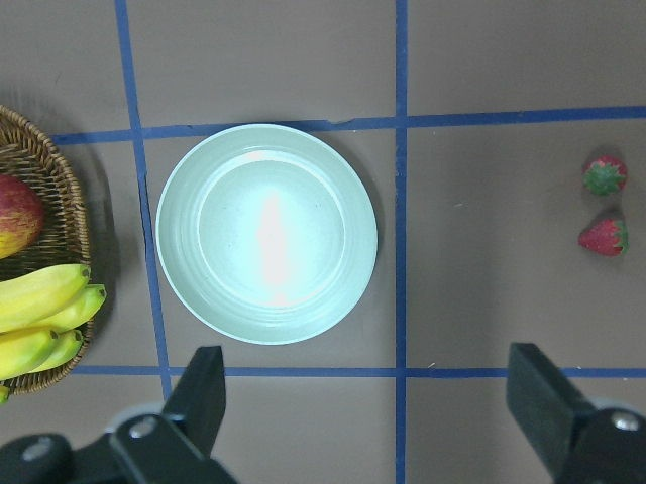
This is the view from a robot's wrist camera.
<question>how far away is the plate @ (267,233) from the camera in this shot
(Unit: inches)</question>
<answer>17.1 in</answer>
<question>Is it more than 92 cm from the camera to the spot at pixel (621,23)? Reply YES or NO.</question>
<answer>NO</answer>
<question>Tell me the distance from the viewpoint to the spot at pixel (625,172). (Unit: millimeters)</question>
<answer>383 mm</answer>
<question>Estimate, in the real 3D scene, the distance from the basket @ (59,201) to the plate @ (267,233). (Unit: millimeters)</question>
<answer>198 mm</answer>
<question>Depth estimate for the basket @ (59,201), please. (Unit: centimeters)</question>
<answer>43.8 cm</answer>
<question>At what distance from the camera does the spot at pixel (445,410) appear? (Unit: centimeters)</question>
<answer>46.4 cm</answer>
